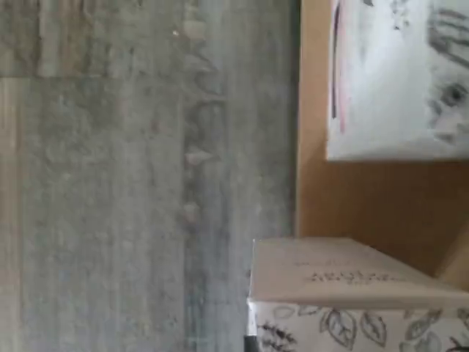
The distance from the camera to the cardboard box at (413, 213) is 0.32 m.
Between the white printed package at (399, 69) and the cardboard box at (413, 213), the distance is 0.18 m.
